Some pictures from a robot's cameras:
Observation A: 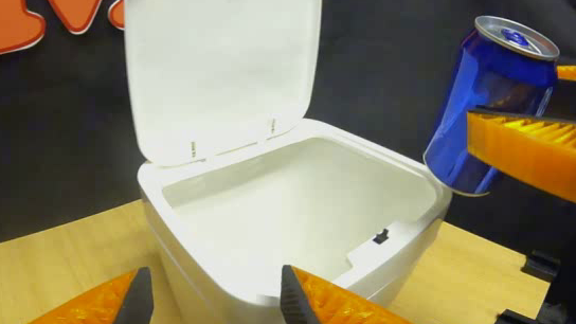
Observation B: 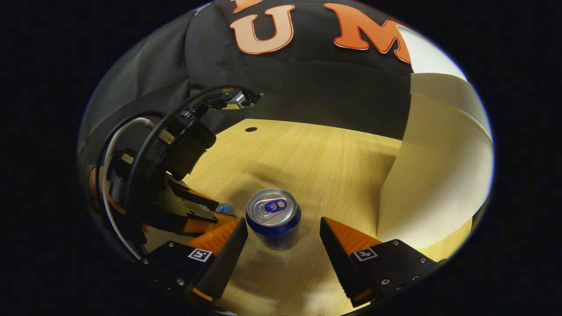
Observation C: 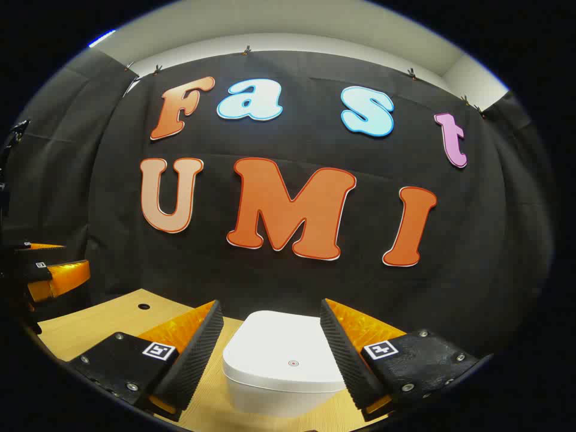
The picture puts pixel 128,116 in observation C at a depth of forty-seven centimetres.
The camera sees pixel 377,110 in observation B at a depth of forty-one centimetres.
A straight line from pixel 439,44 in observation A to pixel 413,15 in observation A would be eight centimetres long.
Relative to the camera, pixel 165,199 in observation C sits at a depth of fifty-seven centimetres.
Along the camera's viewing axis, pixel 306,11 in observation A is twenty-eight centimetres out.
